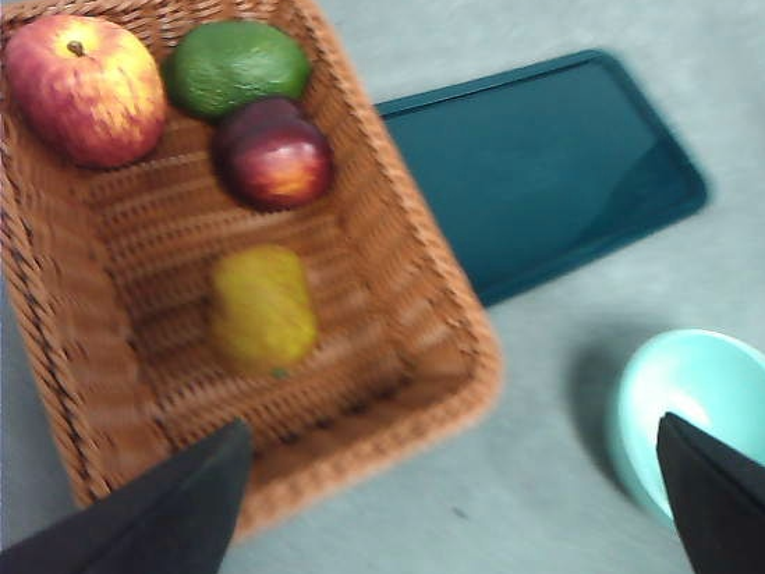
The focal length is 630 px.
Query: For a two-finger grasp, how wide is the kiwifruit at <262, 309>?
Result: 1.9 inches
Query: Give an estimate of the distance between the kiwifruit at <262, 309> and the wicker basket at <432, 309>.
Result: 3.5 inches
Query: From the camera, how far is the kiwifruit at <262, 309>?
Result: 12.1 inches
Query: How far back from the lens is the wicker basket at <432, 309>?
Result: 13.6 inches
